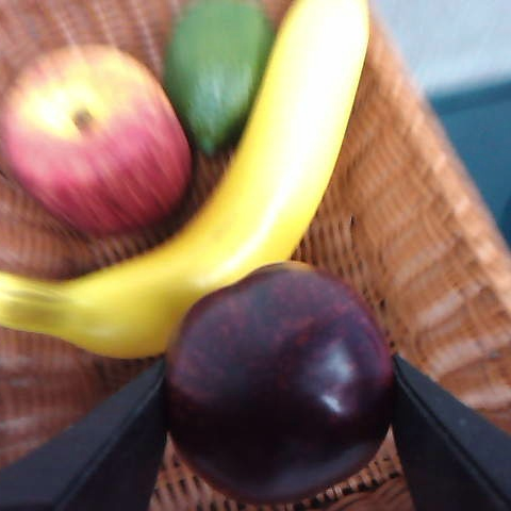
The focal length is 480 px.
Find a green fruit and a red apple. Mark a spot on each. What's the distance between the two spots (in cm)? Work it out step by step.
Green fruit: at (215, 70), depth ≈ 21.2 cm
Red apple: at (93, 139), depth ≈ 17.9 cm
Offset in the image plane ≈ 5.6 cm
Depth offset = 21.2 − 17.9 = 3.3 cm
Distance = √(offset in the image plane² + depth offset²) = √(5.6² + 3.3²) = 6.5 cm
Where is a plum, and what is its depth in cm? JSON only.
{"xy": [280, 382], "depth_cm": 9.4}
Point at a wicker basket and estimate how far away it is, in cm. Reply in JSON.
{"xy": [443, 289], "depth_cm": 19.3}
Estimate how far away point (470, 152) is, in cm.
26.5
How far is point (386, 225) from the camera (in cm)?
21.9
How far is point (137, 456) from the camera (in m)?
0.095
